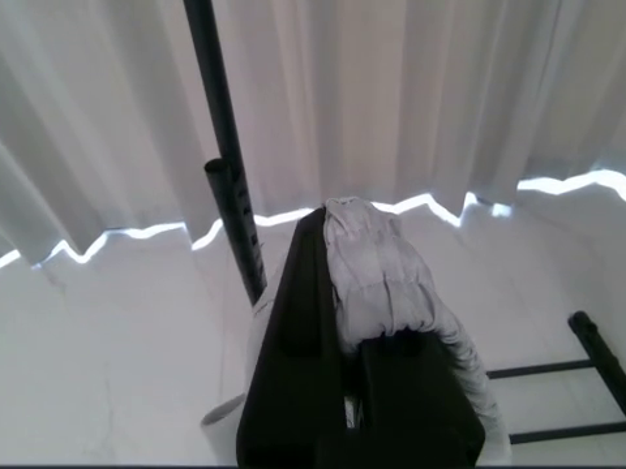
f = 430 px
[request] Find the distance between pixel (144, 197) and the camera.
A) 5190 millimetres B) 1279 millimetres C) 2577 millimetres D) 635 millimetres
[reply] B) 1279 millimetres
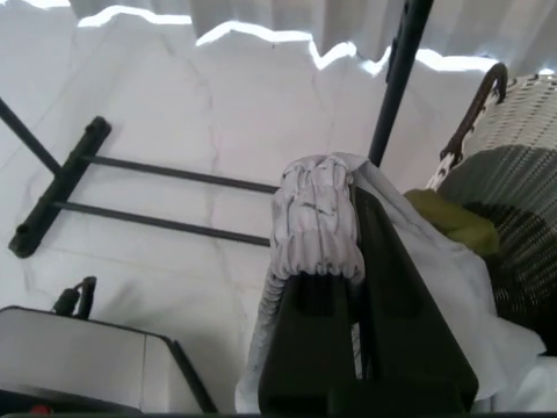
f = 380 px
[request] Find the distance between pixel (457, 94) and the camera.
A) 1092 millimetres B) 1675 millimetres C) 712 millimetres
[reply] A) 1092 millimetres
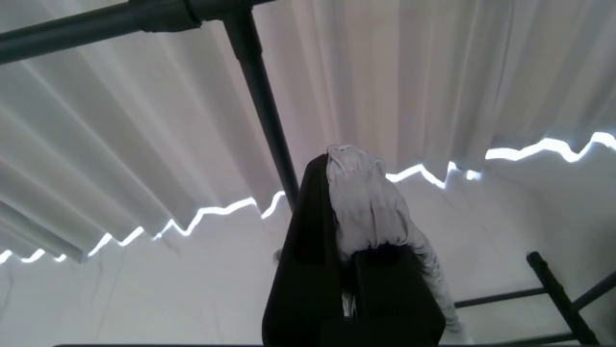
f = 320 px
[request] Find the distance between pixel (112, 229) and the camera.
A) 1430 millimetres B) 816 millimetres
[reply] A) 1430 millimetres
